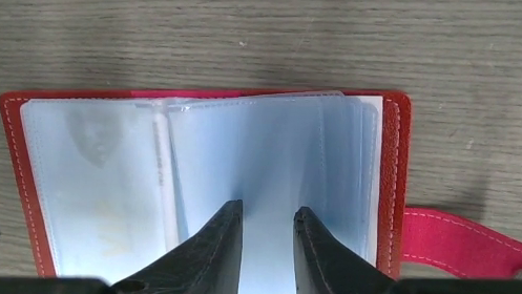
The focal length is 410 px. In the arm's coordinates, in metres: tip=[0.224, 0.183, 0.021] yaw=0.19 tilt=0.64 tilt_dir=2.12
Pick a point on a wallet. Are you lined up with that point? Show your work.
Wallet: at (123, 171)
Going straight down, the gripper lands at: (268, 211)
Offset right in the image ≈ -0.058 m
Offset up in the image ≈ 0.011 m
Image right, in the arm's axes = (cos(yaw), sin(yaw)) = (cos(0.19), sin(0.19)) = (0.982, 0.189)
Image up, in the arm's axes = (-sin(yaw), cos(yaw)) = (-0.189, 0.982)
Move = offset right × image right + offset up × image up = -0.058 × (0.982, 0.189) + 0.011 × (-0.189, 0.982) = (-0.059, 0.000) m
New position = tip + move = (0.224, 0.183) + (-0.059, 0.000) = (0.165, 0.183) m
Distance to move = √((-0.059)² + 0.000²) = 0.059 m
Lined up (within 0.02 m)? 0.059 ≥ 0.02, so no
